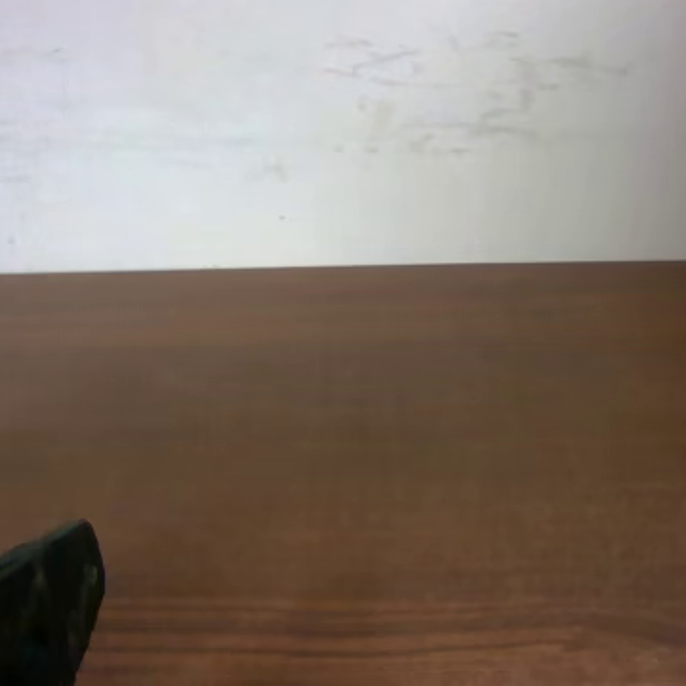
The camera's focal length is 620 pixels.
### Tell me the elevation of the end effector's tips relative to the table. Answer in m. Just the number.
0.171

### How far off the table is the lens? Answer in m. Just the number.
0.248

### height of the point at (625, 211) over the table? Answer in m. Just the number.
0.053

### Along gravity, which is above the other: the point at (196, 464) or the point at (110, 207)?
point at (110, 207)

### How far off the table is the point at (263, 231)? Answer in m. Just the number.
0.040

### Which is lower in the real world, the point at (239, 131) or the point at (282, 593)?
point at (282, 593)

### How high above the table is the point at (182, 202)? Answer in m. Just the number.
0.069

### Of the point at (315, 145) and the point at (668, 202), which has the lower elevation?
point at (668, 202)

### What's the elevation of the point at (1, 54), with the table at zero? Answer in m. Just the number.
0.199

